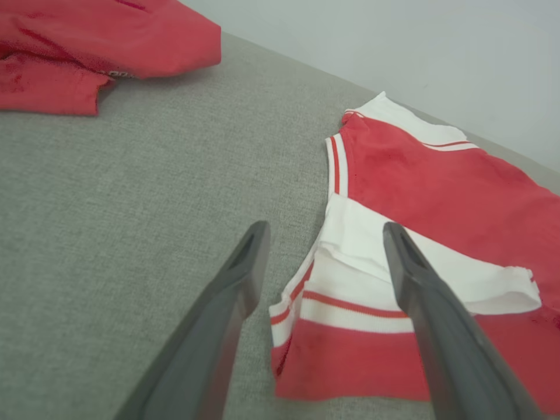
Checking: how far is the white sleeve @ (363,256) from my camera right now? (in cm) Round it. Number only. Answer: 15
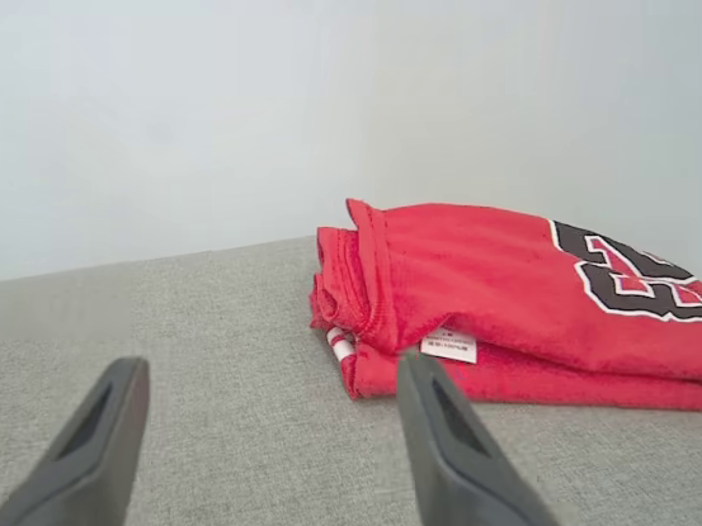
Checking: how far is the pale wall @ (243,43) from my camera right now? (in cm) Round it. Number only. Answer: 56
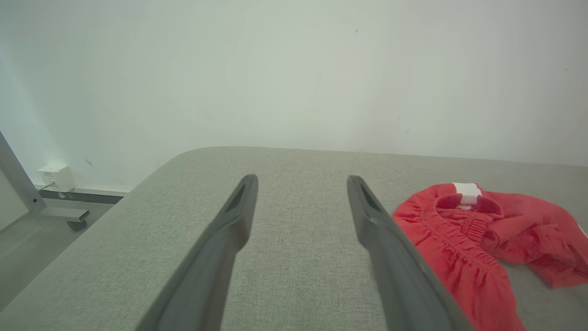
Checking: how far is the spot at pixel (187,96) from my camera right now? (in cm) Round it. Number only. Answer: 63
